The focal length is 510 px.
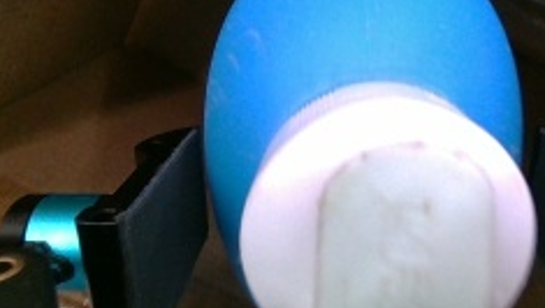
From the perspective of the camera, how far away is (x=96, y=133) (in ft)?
0.529

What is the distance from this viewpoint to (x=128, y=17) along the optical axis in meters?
0.231

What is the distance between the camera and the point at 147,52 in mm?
247

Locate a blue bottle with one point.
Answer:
(358, 47)

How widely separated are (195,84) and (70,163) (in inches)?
4.49

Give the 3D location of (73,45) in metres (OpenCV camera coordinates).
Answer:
(-0.065, -0.036, 0.173)

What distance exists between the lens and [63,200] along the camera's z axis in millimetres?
79

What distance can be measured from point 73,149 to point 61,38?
3.8cm

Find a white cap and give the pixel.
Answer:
(388,244)

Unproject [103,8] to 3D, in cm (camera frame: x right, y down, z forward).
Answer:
(-6.1, -5.3, 18.9)

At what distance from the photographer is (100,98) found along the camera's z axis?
18.1 cm

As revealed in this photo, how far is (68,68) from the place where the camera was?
18.1 centimetres

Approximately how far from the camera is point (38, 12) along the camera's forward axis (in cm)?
13.4

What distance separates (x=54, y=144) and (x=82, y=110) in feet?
0.089

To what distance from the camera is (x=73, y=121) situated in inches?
6.23
